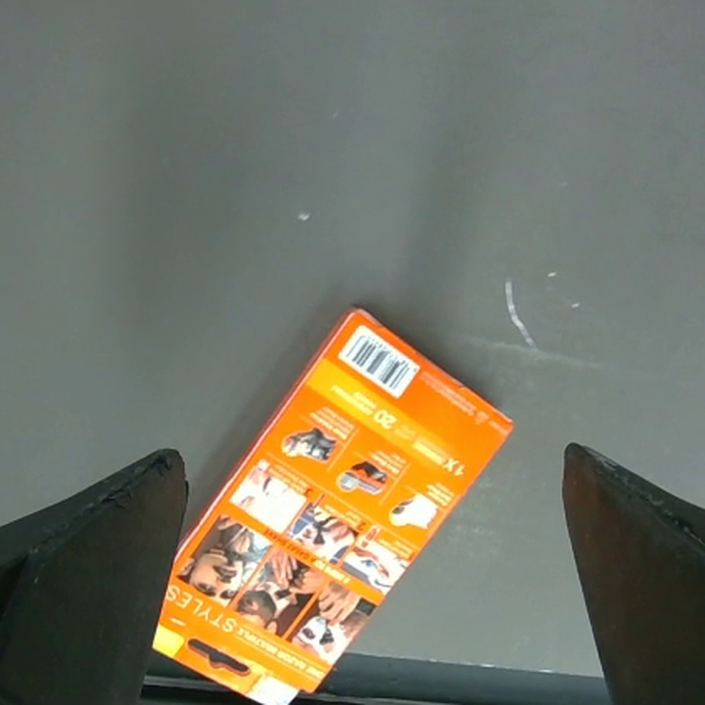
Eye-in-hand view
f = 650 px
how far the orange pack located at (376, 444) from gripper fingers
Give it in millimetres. Around 163 millimetres, I'd say.
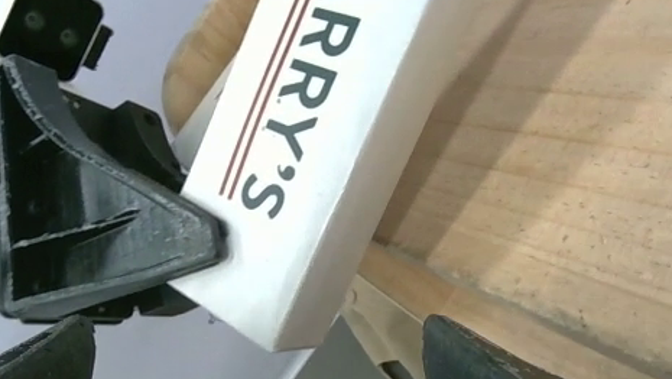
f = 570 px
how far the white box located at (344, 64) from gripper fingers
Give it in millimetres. Around 74 millimetres, I'd say.
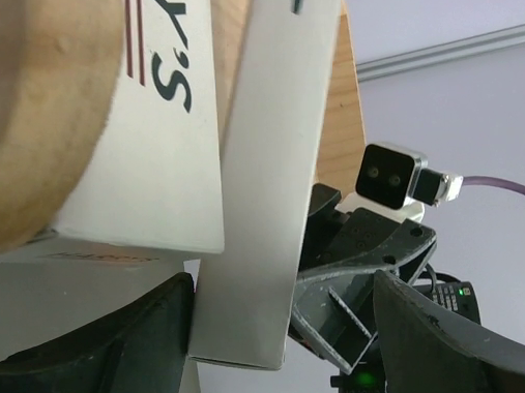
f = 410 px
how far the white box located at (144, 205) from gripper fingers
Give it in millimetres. Around 76 millimetres, I'd say.
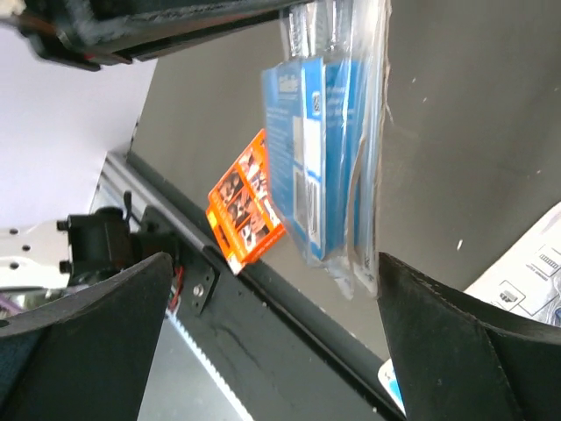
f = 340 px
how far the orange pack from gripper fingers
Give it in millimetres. Around 227 millimetres, I'd say.
